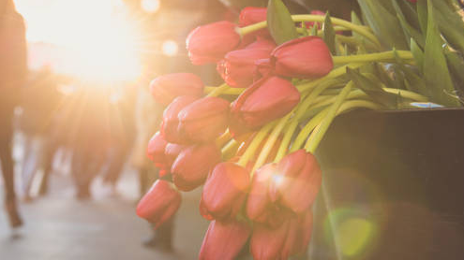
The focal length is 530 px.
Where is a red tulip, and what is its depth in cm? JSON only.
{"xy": [263, 103], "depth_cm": 43.3}
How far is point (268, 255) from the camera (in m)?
0.429
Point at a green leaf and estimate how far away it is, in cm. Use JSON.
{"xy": [436, 59], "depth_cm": 49.9}
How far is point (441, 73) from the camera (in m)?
0.504
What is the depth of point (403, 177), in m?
0.491
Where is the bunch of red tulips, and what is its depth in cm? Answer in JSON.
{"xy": [263, 125], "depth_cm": 47.6}
